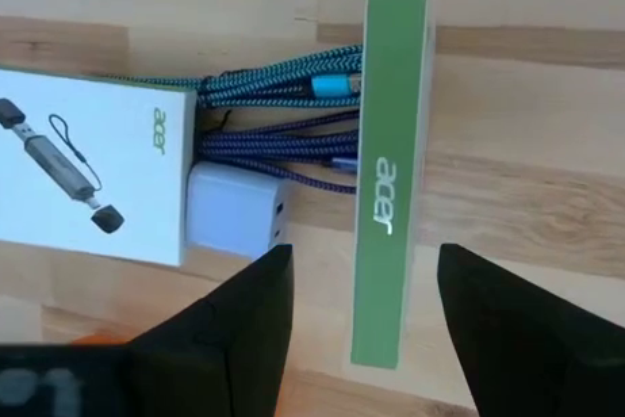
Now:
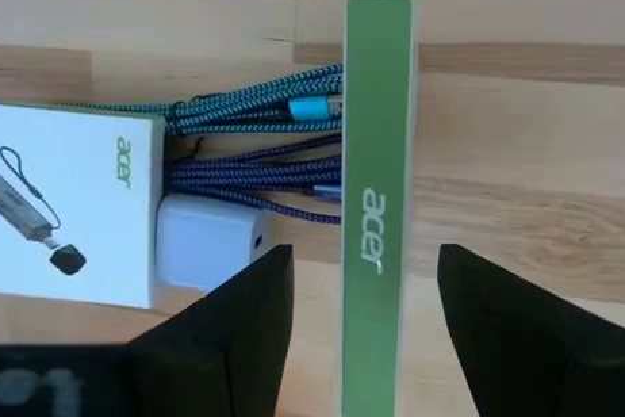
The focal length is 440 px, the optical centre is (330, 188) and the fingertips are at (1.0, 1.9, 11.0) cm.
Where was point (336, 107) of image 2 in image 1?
[355, 85]
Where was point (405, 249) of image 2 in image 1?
[413, 217]
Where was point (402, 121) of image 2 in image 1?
[414, 98]
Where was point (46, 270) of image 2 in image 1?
[88, 227]
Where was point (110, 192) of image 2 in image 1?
[147, 159]
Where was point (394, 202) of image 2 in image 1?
[404, 173]
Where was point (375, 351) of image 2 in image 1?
[381, 305]
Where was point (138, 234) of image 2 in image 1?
[171, 198]
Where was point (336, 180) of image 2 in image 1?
[353, 153]
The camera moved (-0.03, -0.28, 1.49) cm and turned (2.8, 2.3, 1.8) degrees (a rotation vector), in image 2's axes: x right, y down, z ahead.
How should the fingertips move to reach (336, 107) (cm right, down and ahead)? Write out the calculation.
In image 1: (355, 85)
Lens distortion: small
Without the rotation = (355, 85) rotated by (-2.8, -2.3, -1.8) degrees = (334, 107)
Disparity in x = 334 - 336 = -2 px, too small to triangulate
Estimated depth ~ 18.5 cm
Right of the camera = (x - centre x) * depth / focal length = (336 - 330) * 18.5 / 440 = 0.3 cm
Down from the camera = (y - centre y) * depth / focal length = (107 - 188) * 18.5 / 440 = -3.4 cm
Offset = (right, down, depth) - fingertips = (0.3, -3.4, 18.5) - (1.0, 1.9, 11.0) = (-0.7, -5.3, 7.5) cm
Is that point where the fingertips would close? no
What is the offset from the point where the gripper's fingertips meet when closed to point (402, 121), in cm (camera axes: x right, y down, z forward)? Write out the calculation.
In image 1: (414, 98)
Lens distortion: small
Without the rotation = (414, 98) rotated by (-2.8, -2.3, -1.8) degrees = (393, 118)
Disparity in x = 393 - 402 = -9 px, too small to triangulate
Estimated depth ~ 10.9 cm
Right of the camera = (x - centre x) * depth / focal length = (402 - 330) * 10.9 / 440 = 1.8 cm
Down from the camera = (y - centre y) * depth / focal length = (121 - 188) * 10.9 / 440 = -1.7 cm
Offset = (right, down, depth) - fingertips = (1.8, -1.7, 10.9) - (1.0, 1.9, 11.0) = (0.8, -3.6, -0.1) cm
Is that point where the fingertips would close? no
